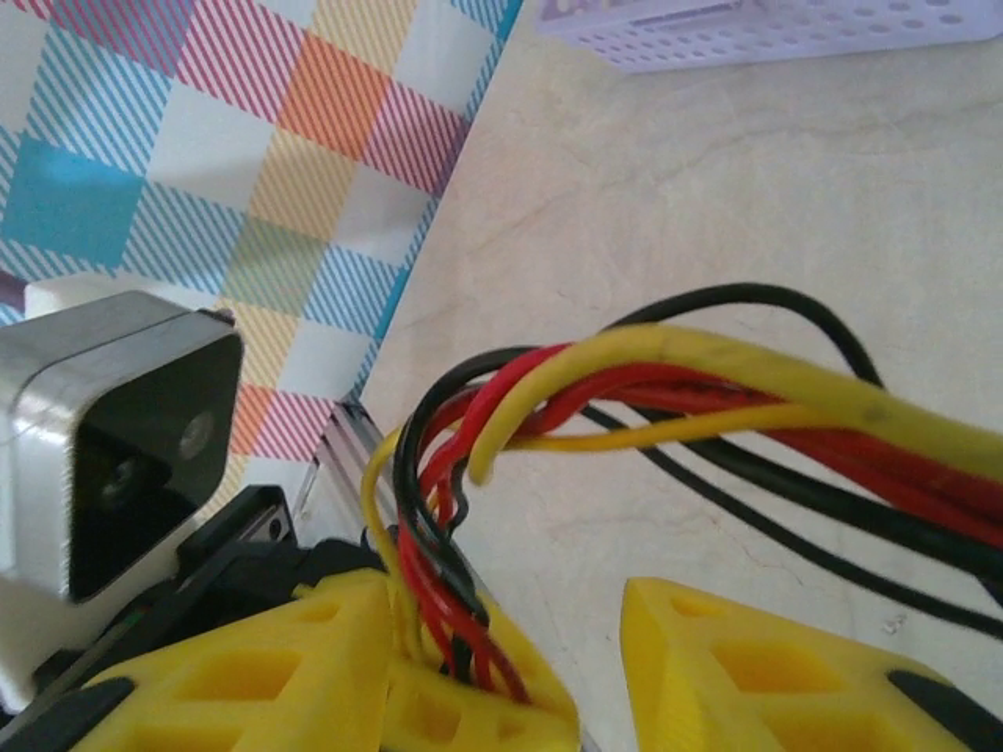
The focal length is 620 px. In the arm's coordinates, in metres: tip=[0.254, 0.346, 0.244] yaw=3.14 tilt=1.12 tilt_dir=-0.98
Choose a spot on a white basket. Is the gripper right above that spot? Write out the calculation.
White basket: at (643, 35)
Where the gripper would land: (959, 613)
Error right in the picture ≈ -0.066 m
Error up in the picture ≈ 0.320 m
Picture right, in the arm's axes = (cos(yaw), sin(yaw)) = (cos(3.14), sin(3.14)) = (-1.000, 0.002)
Picture up, in the arm's axes = (-sin(yaw), cos(yaw)) = (-0.002, -1.000)
Move = error right × picture right + error up × picture up = -0.066 × (-1.000, 0.002) + 0.320 × (-0.002, -1.000) = (0.065, -0.320) m
Target = tip + move = (0.254, 0.346) + (0.065, -0.320) = (0.319, 0.026) m
Length of the move = √(0.065² + (-0.320)²) = 0.327 m
Lined up (within 0.02 m)? 0.327 ≥ 0.02, so no
